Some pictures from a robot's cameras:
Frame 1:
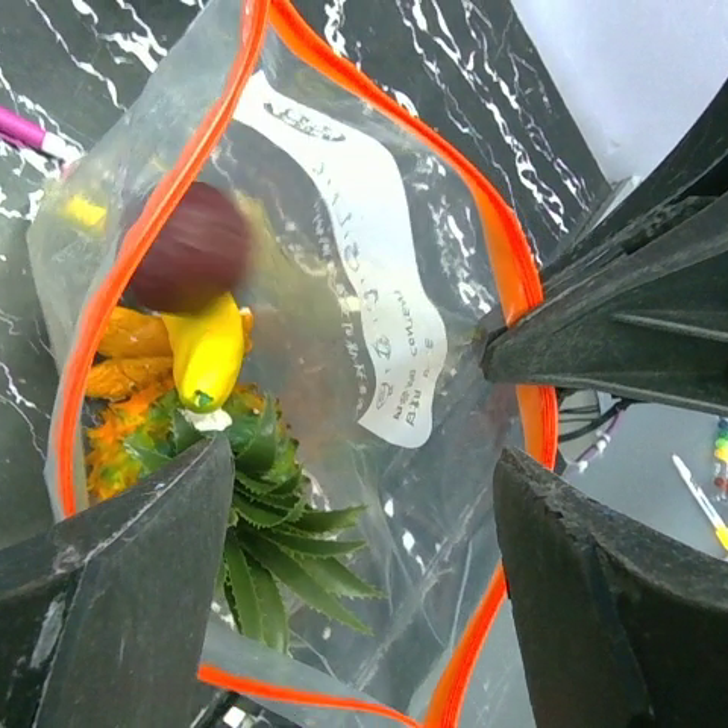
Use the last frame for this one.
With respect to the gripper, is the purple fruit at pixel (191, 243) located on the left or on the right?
left
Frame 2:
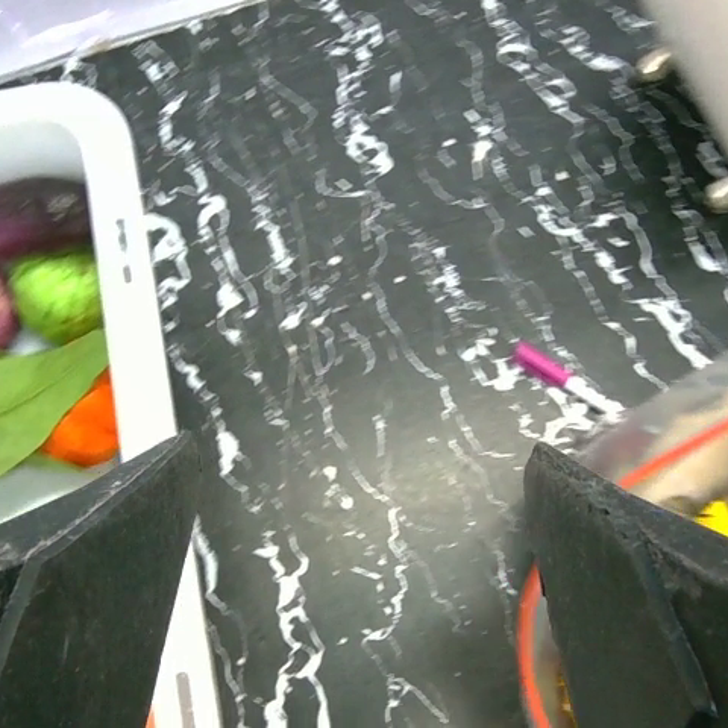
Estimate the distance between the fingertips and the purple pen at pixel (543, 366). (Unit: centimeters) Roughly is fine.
32
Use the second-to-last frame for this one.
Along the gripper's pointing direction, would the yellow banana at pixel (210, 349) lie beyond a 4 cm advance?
Yes.
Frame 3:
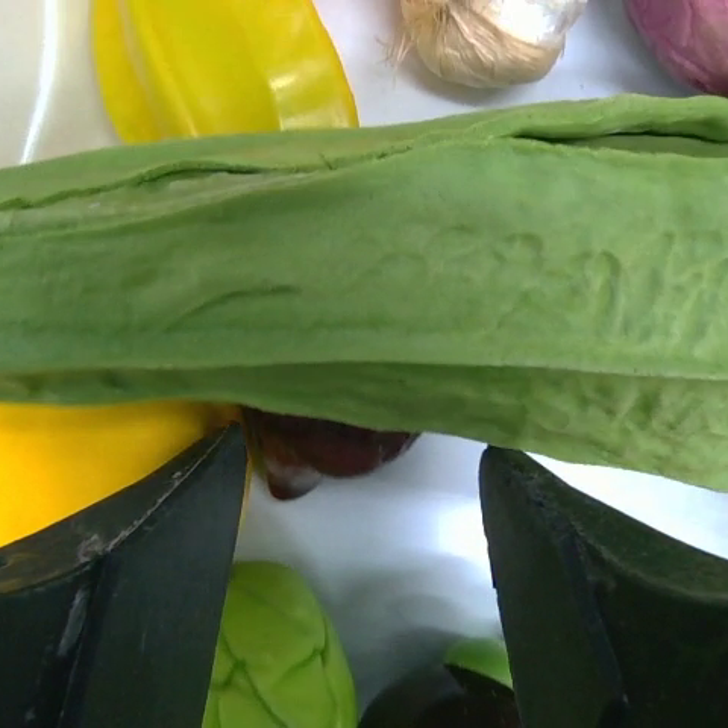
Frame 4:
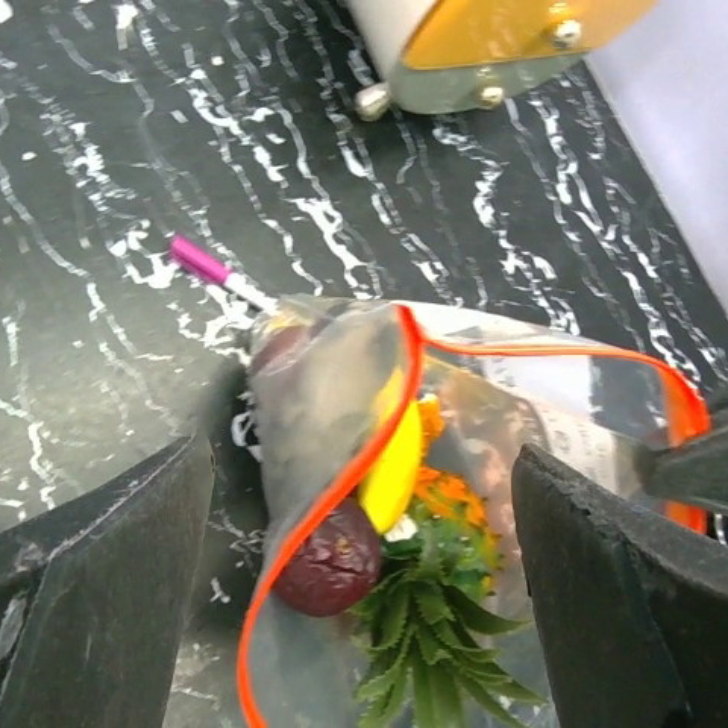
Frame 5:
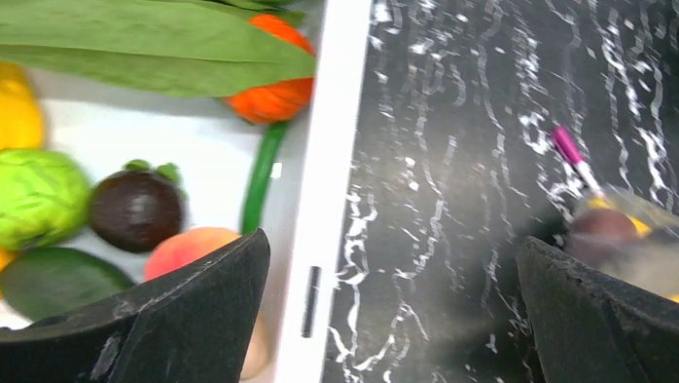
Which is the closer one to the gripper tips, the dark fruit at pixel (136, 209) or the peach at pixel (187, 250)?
peach
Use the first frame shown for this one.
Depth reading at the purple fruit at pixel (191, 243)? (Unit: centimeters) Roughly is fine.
24
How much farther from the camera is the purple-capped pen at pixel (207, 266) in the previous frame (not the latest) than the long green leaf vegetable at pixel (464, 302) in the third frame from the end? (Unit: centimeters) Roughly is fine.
31
